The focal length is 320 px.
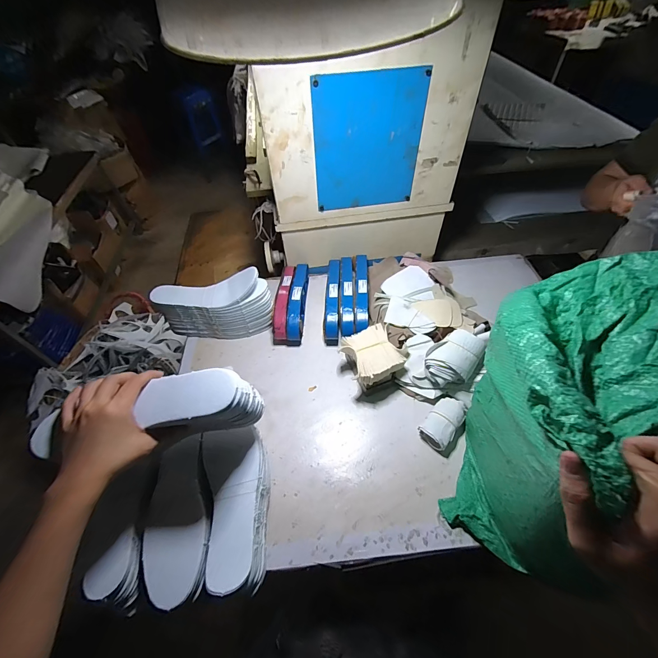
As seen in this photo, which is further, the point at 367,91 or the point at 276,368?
the point at 276,368

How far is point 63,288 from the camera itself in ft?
6.176

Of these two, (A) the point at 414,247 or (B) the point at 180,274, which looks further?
(B) the point at 180,274

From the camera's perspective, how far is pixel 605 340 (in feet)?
1.151

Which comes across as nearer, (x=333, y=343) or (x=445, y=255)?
(x=333, y=343)

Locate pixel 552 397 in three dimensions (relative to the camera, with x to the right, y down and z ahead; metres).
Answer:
(0.173, 0.053, 0.250)

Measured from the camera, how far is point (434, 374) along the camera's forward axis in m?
0.676

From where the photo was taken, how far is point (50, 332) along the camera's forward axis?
5.925 feet

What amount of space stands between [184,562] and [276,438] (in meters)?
0.267

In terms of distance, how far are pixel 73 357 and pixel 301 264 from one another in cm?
107.9

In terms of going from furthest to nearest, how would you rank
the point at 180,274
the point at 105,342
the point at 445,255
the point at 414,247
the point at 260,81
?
the point at 180,274 → the point at 105,342 → the point at 445,255 → the point at 414,247 → the point at 260,81

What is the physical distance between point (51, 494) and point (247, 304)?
19.85 inches

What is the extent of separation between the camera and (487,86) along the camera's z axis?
138.8cm

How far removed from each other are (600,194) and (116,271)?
2.762 meters

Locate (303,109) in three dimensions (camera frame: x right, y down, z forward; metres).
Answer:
(-0.052, -0.447, 0.656)

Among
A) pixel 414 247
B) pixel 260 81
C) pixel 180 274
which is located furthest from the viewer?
pixel 180 274

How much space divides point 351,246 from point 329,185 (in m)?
0.218

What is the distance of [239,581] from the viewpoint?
0.431m

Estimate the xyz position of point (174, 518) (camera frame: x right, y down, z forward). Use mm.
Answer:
(-236, 290, 494)

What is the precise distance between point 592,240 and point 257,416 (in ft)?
4.218

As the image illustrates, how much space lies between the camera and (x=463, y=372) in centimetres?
65.8

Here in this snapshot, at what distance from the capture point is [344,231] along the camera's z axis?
0.919 meters

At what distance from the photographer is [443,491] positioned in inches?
23.96
